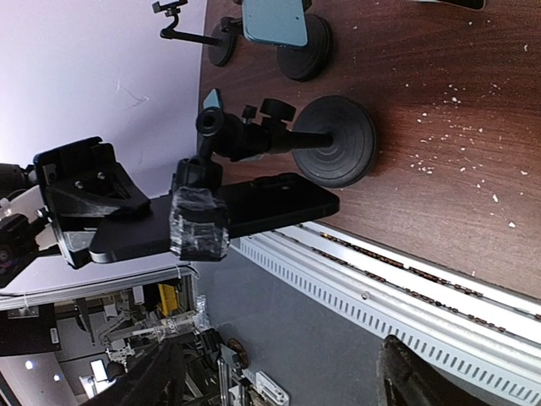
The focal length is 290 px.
If the end effector should aim straight at the spot at (x=199, y=225), what in-plane move is needed? Roughly is fine. Reply in plain English.
36 millimetres left and 25 millimetres up, then it's aligned.
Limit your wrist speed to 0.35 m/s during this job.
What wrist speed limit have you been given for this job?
My wrist speed limit is 0.35 m/s.
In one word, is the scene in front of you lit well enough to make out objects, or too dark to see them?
Lit
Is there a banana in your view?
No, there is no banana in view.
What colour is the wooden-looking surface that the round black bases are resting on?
Dark reddish brown
how far ahead along the gripper direction is the spot at (x=199, y=225)
Roughly is fine. Reply in plain English.
50 millimetres along the approach axis.
